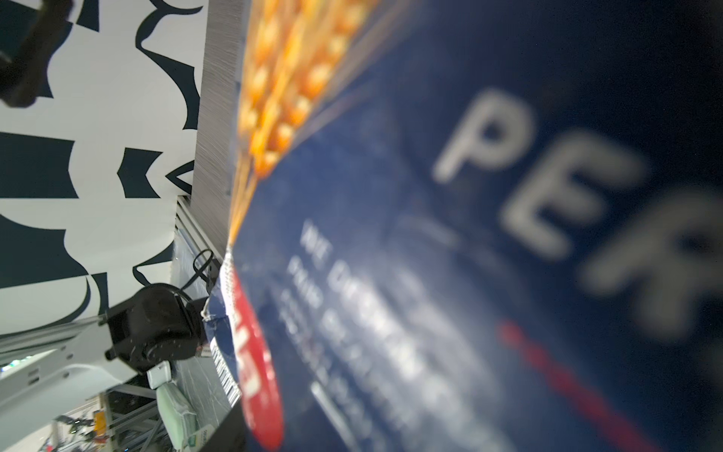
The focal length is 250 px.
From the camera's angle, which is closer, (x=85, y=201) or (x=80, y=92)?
(x=80, y=92)

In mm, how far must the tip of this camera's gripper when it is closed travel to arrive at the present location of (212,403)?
583

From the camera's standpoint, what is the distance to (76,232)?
1.598ft

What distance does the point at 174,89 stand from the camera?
489mm

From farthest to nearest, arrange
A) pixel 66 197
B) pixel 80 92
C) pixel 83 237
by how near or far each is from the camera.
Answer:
pixel 83 237, pixel 66 197, pixel 80 92

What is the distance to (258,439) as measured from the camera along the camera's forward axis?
0.200 ft

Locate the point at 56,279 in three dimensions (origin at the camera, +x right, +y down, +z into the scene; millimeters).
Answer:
(-569, 93, 498)

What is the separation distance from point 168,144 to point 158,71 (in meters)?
0.124

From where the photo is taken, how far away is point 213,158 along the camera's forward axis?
443 millimetres

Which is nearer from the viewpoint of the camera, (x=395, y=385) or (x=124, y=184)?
(x=395, y=385)

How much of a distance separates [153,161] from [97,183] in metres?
0.097

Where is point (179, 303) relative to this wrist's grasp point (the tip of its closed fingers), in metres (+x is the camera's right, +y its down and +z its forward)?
(-0.228, 0.046, 0.256)

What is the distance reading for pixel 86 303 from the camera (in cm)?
55.3

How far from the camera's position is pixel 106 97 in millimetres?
431

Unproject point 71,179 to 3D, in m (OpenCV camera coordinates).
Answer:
(-0.485, -0.082, 0.449)

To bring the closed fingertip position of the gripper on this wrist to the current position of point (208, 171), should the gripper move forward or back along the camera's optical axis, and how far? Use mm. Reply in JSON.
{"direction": "forward", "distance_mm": 371}

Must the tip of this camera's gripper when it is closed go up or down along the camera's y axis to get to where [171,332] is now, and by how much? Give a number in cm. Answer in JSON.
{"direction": "down", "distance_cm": 7.4}

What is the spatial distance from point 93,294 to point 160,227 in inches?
7.42

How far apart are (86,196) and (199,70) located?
0.308 m

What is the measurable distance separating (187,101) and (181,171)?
5.46 inches

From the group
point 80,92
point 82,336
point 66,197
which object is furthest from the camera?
point 66,197

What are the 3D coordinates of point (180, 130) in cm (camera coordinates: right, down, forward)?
(-34.3, -19.1, 52.7)

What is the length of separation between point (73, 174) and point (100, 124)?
9.7 cm

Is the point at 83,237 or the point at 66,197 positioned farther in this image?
the point at 83,237

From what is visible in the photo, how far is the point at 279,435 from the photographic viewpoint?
61mm

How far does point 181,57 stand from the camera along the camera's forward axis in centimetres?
47.4

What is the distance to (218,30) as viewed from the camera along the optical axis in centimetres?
39.5
